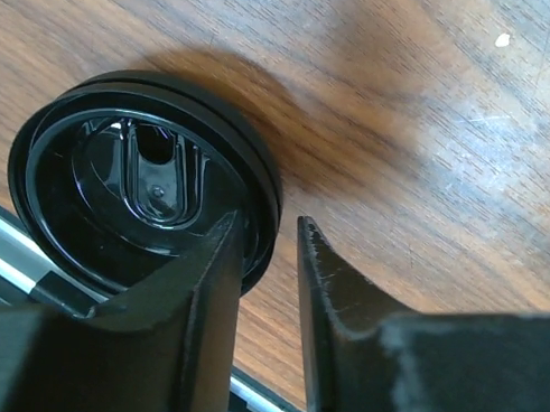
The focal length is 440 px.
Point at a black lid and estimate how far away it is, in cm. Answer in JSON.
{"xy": [130, 170], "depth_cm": 15.7}
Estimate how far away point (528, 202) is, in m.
0.147
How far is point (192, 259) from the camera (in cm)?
10.3
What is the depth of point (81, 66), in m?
0.165
